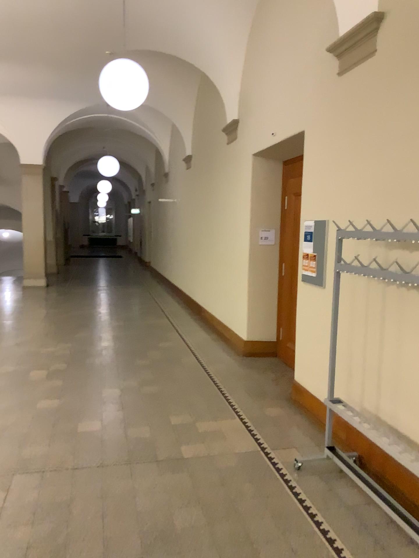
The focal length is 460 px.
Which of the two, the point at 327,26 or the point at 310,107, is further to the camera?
the point at 310,107

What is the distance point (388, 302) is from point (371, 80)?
5.29ft

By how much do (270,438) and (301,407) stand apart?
694 mm

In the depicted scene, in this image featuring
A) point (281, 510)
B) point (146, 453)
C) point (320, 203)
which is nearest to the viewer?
point (281, 510)

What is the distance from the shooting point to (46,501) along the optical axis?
2.88 meters

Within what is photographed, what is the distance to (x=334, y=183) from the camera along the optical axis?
3.91 meters

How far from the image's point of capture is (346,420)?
3076 mm

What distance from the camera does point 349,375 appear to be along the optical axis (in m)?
3.73

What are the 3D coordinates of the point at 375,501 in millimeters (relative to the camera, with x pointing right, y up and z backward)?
(1068, -1465, -2963)

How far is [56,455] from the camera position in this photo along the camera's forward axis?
3.46 m

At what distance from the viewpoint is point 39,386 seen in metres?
4.79

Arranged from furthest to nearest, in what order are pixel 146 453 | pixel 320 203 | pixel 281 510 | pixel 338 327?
pixel 320 203, pixel 338 327, pixel 146 453, pixel 281 510

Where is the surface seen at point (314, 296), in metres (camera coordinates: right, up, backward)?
(0.98, -0.22, -4.30)

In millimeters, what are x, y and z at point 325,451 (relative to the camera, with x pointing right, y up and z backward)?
(911, -1396, -3617)

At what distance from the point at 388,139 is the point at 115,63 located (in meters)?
2.91

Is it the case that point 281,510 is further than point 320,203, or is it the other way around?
point 320,203

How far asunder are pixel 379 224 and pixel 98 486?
8.64ft

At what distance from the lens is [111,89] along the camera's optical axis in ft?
15.3

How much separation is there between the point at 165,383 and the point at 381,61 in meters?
3.60

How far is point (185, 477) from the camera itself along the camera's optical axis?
10.5ft

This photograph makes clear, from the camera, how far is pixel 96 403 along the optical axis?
14.5 ft

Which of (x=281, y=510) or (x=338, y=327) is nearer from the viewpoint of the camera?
(x=281, y=510)

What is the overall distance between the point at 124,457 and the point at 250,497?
39.9 inches
